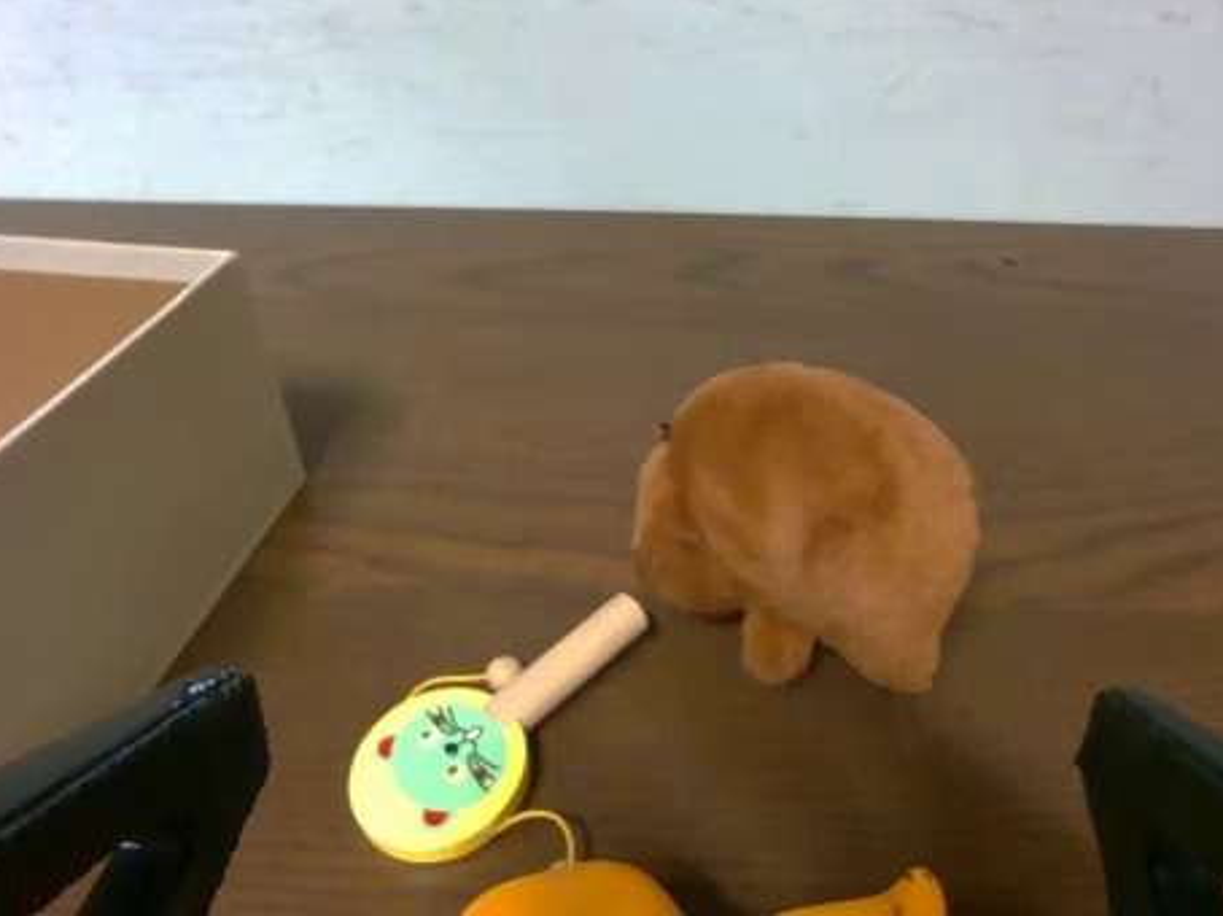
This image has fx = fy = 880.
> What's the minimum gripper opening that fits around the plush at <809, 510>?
10.4 centimetres.
